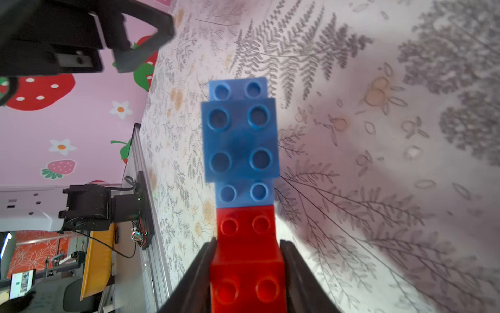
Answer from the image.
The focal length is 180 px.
Figure out the distance from the fingertips to the blue bricks near <241, 138>. Answer in cm. No need to be exact.

approx. 6 cm

Find the depth of the red brick near <248, 270>. Answer in cm. No need to be exact.

approx. 7 cm

